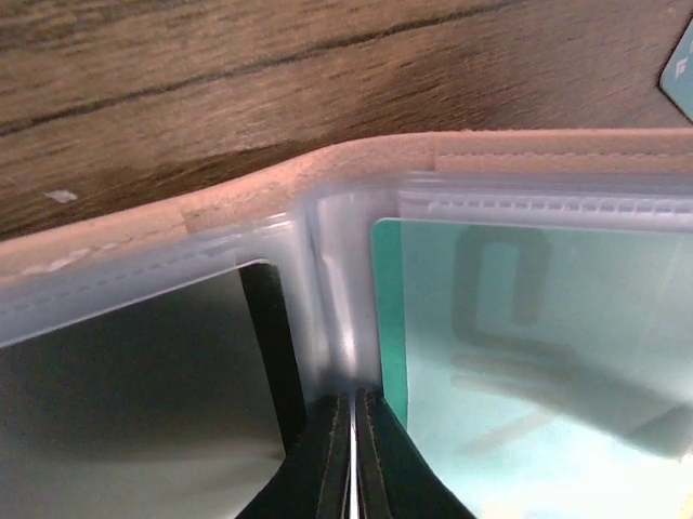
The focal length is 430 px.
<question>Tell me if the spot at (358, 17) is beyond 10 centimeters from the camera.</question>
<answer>No.</answer>
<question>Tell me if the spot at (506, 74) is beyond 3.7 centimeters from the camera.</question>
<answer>Yes.</answer>
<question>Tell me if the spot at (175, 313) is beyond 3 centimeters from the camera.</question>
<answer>Yes.</answer>
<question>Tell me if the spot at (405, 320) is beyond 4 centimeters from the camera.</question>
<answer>Yes.</answer>
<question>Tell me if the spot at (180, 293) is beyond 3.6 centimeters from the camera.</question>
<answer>Yes.</answer>
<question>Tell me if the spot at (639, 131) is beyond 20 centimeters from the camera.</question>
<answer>No.</answer>
